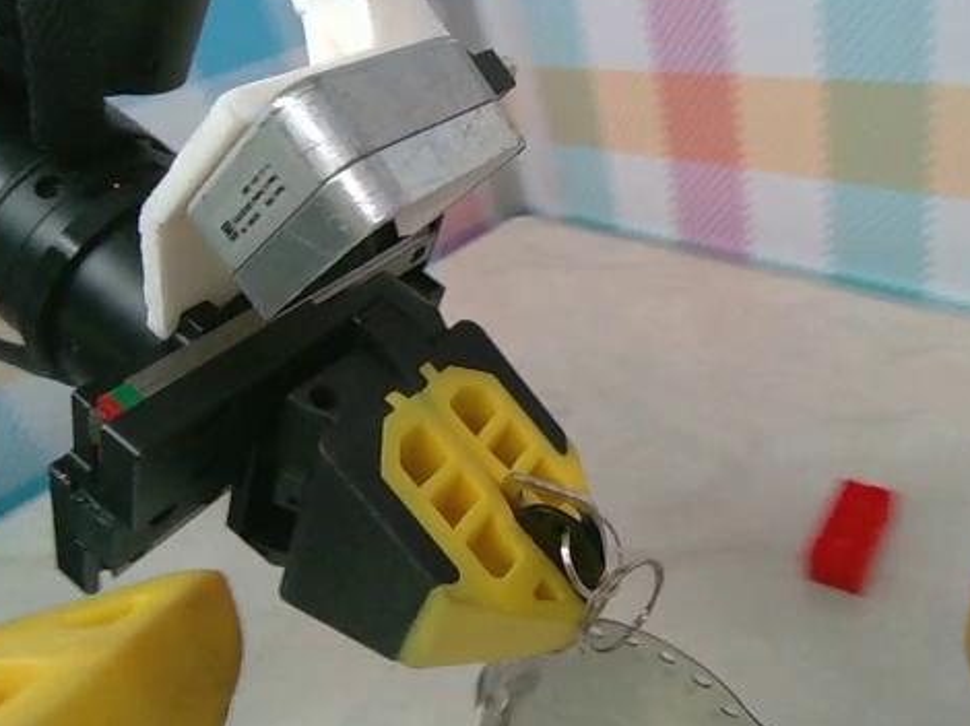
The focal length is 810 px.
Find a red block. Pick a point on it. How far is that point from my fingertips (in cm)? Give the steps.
Where the fingertips would meet: pixel (601, 611), depth ~ 9.3 cm
Red block: pixel (843, 551), depth ~ 43.0 cm
Ahead = object depth - fingertip depth = 43.0 - 9.3 = 33.7 cm
Right of the fingertips ~ 13.4 cm
Down from the fingertips ~ 9.6 cm
Distance = sqrt(ahead**2 + right**2 + down**2) = sqrt(33.7**2 + 13.4**2 + 9.6**2) = 37.5 cm
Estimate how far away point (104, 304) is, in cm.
17.2
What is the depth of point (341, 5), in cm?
14.4
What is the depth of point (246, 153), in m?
0.118
